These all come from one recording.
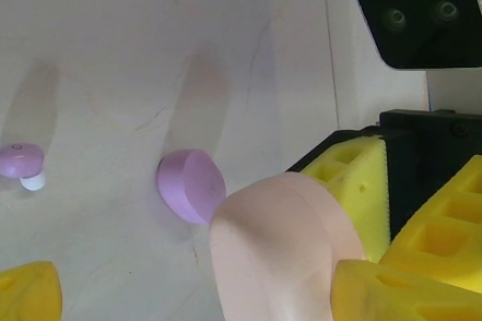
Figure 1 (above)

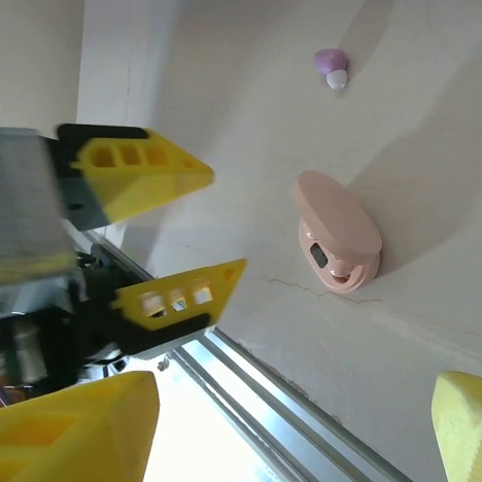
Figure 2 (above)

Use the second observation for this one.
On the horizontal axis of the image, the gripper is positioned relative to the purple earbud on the left.
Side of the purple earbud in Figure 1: left.
